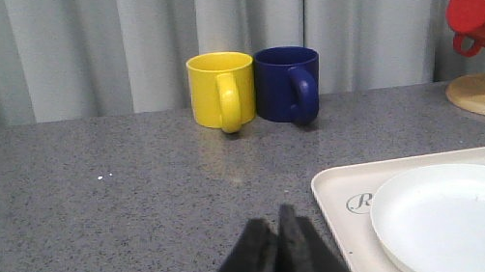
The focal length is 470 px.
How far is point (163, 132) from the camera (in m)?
0.63
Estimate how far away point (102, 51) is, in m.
0.68
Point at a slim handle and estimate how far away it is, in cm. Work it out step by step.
Location: (227, 86)
Opposite edges: (226, 74), (232, 132)
Size in the image = √((232 − 226)² + (132 − 74)²) = 58 px
Actual size ≈ 7.3 cm
Distance = focal length × actual size / size in the image = 470 × 7.3 / 58 = 59.2 cm
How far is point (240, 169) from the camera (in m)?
0.53
